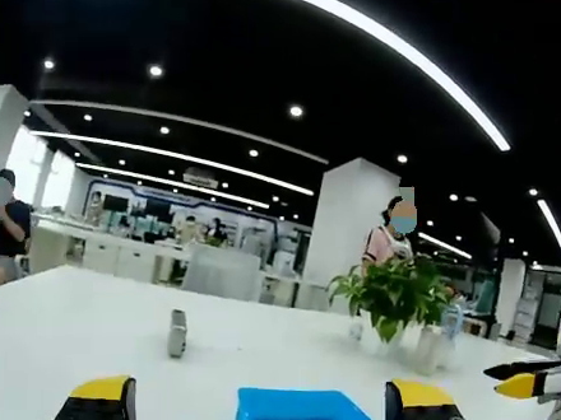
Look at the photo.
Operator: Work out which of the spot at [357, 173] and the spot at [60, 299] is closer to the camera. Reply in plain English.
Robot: Of the spot at [357, 173] and the spot at [60, 299], the lower depth value goes to the spot at [60, 299].
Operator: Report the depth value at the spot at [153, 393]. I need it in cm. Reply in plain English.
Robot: By my estimate, the spot at [153, 393] is 29.2 centimeters from the camera.
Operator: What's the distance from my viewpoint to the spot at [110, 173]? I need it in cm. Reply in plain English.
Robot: The spot at [110, 173] has a depth from the camera of 500.5 centimeters.
